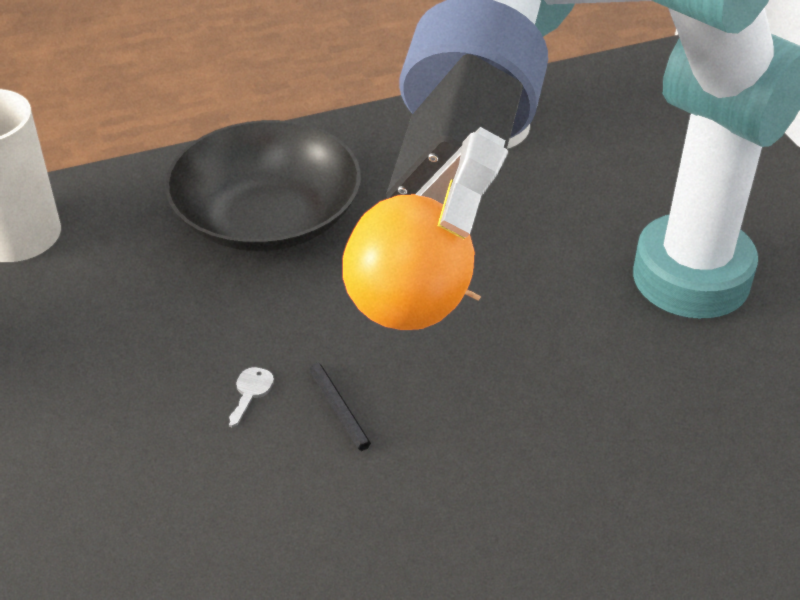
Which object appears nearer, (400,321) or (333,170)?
(400,321)

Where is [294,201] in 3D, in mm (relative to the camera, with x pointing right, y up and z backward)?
(-84, 79, -952)

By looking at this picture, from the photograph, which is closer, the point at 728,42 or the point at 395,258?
the point at 395,258

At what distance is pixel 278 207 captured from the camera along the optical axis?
0.947 metres

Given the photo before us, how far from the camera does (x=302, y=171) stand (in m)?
0.970

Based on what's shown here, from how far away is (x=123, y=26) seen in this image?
2.812 m

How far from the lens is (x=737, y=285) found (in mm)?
844

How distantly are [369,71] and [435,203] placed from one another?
217.0 centimetres

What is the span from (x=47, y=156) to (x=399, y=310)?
2.058m

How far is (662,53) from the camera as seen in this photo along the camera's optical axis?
1.115 metres

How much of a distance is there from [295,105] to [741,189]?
6.137ft

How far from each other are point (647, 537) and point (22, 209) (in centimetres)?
50.2

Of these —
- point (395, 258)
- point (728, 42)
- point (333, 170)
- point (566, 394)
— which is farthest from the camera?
point (333, 170)

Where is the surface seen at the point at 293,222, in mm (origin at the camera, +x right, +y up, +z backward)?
(-83, 61, -934)

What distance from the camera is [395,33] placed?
2792mm

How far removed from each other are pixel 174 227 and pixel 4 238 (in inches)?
5.01

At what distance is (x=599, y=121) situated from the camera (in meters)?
1.037

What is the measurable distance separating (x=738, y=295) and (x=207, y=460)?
39.1cm

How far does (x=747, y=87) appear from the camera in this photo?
0.730m

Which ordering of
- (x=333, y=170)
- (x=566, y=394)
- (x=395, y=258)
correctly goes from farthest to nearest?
(x=333, y=170) → (x=566, y=394) → (x=395, y=258)

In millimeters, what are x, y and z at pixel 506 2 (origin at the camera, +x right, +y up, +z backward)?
(57, 160, -642)

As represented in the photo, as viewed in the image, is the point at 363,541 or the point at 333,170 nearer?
the point at 363,541

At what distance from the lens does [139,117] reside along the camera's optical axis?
2.551 metres
